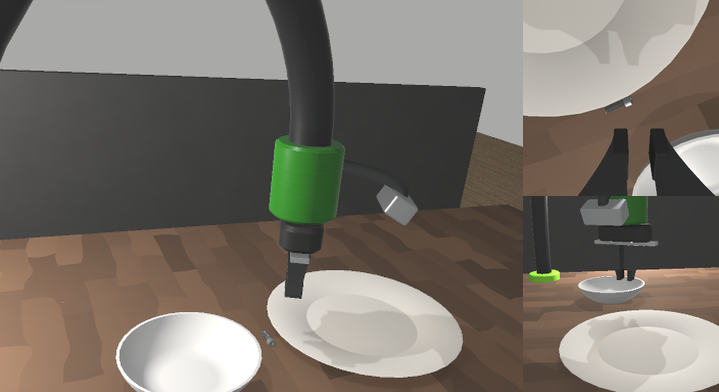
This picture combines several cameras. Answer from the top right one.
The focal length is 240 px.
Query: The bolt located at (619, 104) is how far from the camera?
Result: The camera is 20.5cm from the bolt located at (619, 104).
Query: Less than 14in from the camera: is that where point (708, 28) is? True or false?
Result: True
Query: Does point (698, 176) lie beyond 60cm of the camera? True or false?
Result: False
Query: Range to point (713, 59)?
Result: 19.1cm.
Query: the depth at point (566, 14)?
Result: I'd say 16.6cm.
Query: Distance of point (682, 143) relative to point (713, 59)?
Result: Straight line: 7.2cm.
